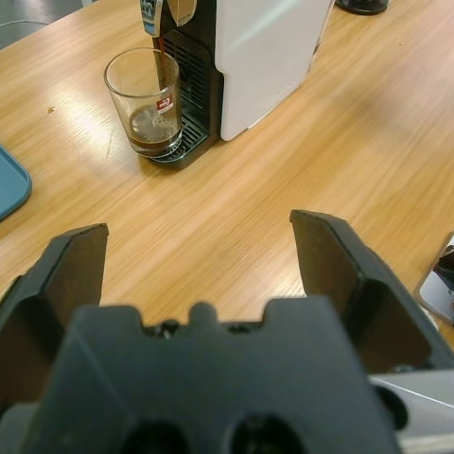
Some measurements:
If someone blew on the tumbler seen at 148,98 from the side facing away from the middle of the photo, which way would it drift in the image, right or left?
right

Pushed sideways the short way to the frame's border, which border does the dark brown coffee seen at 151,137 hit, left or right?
left

